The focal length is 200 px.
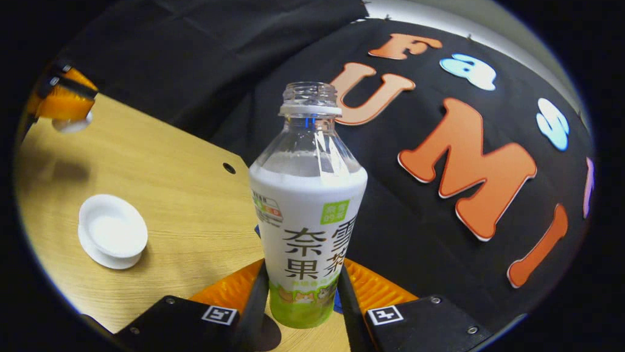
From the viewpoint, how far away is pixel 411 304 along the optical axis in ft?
0.206

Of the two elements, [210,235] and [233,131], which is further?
[233,131]

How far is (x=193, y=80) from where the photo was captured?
676 millimetres

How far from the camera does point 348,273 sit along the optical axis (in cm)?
11.4

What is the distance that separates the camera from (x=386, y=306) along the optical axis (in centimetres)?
7.1

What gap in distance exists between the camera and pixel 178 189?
0.356 meters

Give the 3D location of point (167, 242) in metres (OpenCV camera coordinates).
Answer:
(-0.229, 0.122, 0.232)

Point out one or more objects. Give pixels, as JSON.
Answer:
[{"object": "teacup", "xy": [112, 235]}, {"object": "capless water bottle", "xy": [308, 208]}, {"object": "coaster", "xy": [266, 332]}, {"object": "lid", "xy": [77, 125]}]

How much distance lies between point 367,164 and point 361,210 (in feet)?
0.468

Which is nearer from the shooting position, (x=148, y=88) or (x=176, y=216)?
(x=176, y=216)

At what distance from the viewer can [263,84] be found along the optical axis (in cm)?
86.5

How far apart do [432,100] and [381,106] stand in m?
0.176

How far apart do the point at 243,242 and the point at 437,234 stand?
0.451 metres

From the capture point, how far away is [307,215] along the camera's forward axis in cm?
7.3

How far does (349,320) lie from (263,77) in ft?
3.434

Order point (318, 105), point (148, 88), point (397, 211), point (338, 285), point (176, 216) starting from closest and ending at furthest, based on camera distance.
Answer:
point (318, 105) < point (338, 285) < point (176, 216) < point (397, 211) < point (148, 88)

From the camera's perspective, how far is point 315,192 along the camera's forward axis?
0.069 m

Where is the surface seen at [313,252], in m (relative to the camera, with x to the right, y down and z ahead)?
(0.001, 0.039, 0.082)
